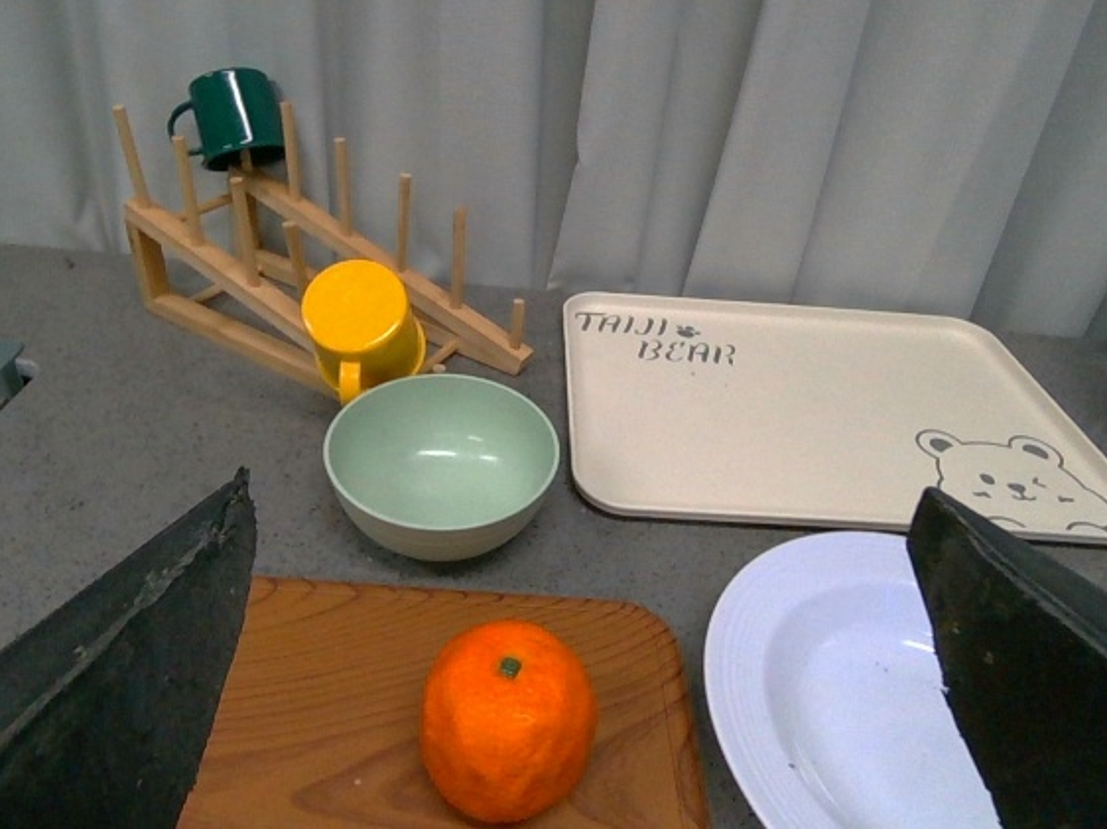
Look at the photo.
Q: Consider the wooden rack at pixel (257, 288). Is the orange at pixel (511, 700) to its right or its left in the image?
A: right
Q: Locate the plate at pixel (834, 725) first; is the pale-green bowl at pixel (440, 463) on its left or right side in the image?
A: left
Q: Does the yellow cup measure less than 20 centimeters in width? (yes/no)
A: yes
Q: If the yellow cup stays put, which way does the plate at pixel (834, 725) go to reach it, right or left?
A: left
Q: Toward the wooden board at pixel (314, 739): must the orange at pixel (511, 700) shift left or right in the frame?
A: left
